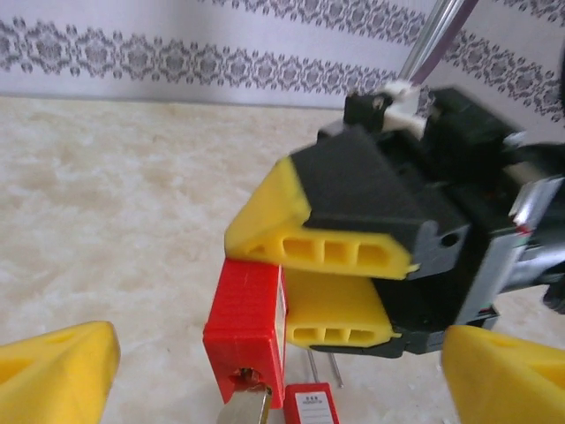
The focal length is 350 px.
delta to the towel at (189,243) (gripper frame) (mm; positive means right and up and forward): towel not visible
